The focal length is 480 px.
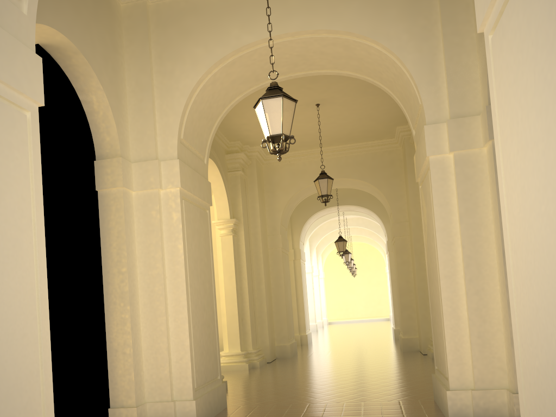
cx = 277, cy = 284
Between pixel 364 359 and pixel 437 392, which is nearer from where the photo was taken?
pixel 437 392

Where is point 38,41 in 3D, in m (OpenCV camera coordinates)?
(-2.93, -2.97, 5.81)

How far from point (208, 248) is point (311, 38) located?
3.66m

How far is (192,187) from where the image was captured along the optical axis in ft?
24.8

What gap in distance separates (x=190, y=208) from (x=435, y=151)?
3.72m

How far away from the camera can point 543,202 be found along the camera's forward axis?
2.56 m

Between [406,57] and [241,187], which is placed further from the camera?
[241,187]

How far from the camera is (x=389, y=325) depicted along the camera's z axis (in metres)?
29.0

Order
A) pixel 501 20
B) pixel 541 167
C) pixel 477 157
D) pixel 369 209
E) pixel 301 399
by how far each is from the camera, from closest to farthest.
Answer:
pixel 541 167
pixel 501 20
pixel 477 157
pixel 301 399
pixel 369 209

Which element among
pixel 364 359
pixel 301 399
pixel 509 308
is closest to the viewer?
pixel 509 308

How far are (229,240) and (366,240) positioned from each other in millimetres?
23800

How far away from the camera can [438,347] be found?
7.08 metres

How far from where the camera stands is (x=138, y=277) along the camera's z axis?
7086mm

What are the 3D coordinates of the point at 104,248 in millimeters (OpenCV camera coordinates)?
(-2507, -512, 6871)

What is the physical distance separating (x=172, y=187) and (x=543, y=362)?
5.67 m

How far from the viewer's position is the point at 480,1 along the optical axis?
10.8 ft

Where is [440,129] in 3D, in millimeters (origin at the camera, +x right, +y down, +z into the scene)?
(2190, -2086, 6404)

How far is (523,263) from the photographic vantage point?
2965 mm

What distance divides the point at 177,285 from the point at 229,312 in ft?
21.3

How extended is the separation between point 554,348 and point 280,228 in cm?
1322

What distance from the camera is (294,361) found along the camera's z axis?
14.2 metres

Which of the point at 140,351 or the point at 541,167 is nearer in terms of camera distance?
the point at 541,167

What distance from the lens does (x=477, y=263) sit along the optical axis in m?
6.20
